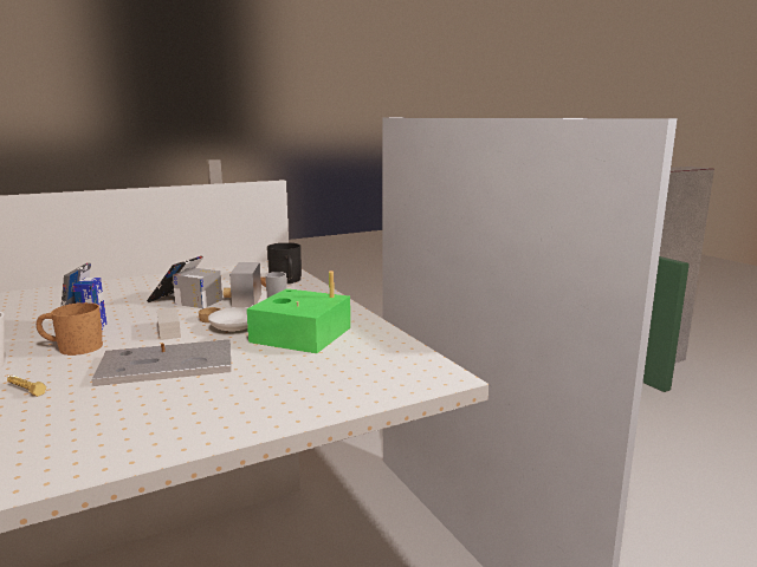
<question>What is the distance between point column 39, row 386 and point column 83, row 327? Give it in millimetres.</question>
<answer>163 mm</answer>
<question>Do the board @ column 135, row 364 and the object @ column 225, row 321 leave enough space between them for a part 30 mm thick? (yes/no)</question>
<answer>yes</answer>
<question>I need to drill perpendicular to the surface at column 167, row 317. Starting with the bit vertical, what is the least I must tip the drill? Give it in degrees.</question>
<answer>1°</answer>
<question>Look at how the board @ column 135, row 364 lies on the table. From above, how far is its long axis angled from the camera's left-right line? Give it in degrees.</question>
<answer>14°</answer>
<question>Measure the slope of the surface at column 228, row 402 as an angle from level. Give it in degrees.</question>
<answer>0°</answer>
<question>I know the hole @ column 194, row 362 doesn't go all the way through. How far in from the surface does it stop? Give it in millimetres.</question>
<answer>4 mm</answer>
